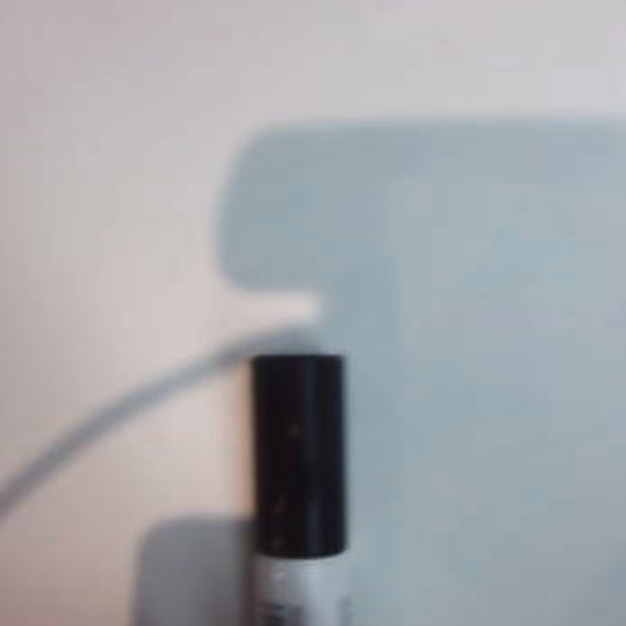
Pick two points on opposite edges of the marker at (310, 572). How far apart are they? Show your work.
Real size ≈ 1.4 cm
Edge pixels: (255, 572), (347, 572)
Size in pixels = 347 − 255 = 92 px
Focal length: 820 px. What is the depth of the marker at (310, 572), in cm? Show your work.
Distance = focal length × real size / size in pixels = 820 × 1.4 / 92 = 12.5 cm
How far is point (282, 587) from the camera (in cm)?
12.5
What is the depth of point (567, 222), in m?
0.13
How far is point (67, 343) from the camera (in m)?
0.14
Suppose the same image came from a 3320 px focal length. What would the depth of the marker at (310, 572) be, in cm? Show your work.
Distance = focal length × real size / size in pixels = 3320 × 1.4 / 92 = 50.5 cm
